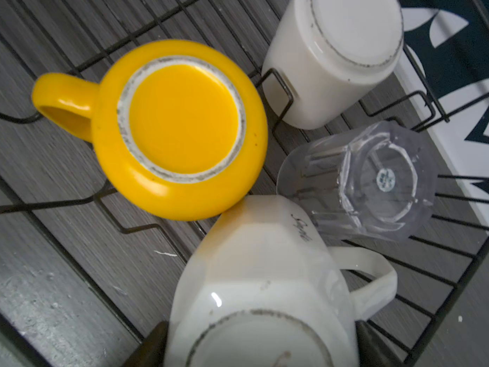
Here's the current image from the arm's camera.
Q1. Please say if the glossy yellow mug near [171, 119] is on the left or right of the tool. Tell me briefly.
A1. Left.

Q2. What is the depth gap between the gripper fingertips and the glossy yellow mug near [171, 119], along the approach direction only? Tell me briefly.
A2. It's 0.034 meters.

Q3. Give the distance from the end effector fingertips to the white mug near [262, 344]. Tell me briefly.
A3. 0.033 meters, roughly.

